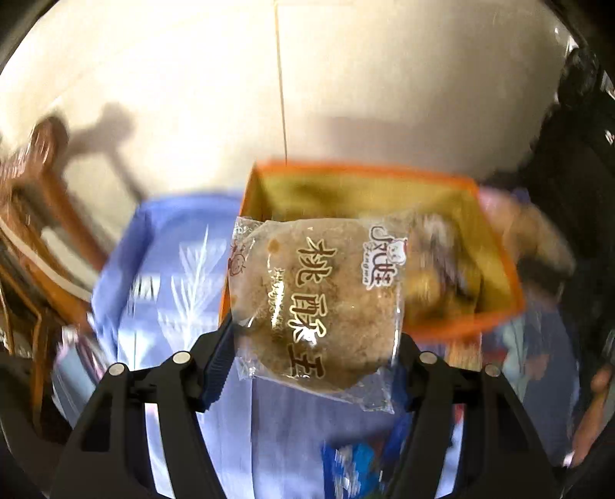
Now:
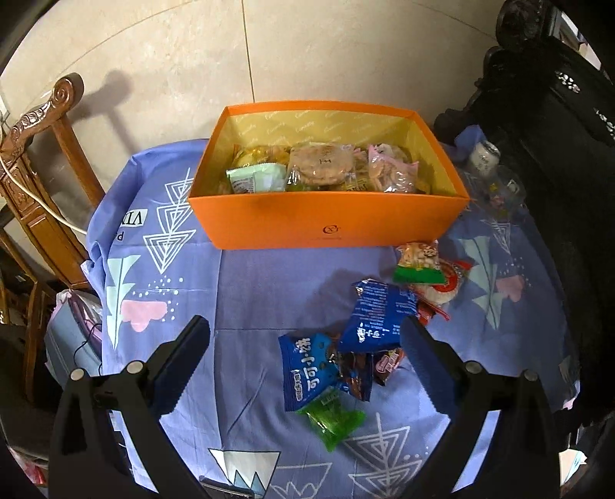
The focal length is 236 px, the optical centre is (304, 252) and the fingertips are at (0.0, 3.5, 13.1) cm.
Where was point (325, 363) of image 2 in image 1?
[368, 475]
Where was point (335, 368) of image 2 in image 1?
[377, 477]
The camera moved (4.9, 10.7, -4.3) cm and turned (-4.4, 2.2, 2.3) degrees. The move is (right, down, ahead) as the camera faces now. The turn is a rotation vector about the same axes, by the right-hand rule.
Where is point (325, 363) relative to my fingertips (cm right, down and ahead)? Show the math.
Same point in image 1: (368, 475)
Lens distortion: too large to triangulate
Depth by eye ≈ 22.5 cm
Right of the camera ≈ 2.2 cm
Down from the camera ≈ 11.6 cm
From the fingertips = (right, down, depth) - fingertips = (2.2, 11.6, 22.5) - (0.0, 3.5, 13.1) = (2.2, 8.1, 9.4) cm
Between the fingers? no
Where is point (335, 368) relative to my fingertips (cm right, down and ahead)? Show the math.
Same point in image 1: (377, 477)
Lens distortion: too large to triangulate
Depth by eye ≈ 21.9 cm
Right of the camera ≈ 3.2 cm
Down from the camera ≈ 11.8 cm
From the fingertips = (right, down, depth) - fingertips = (3.2, 11.8, 21.9) - (0.0, 3.5, 13.1) = (3.2, 8.3, 8.8) cm
Between the fingers? no
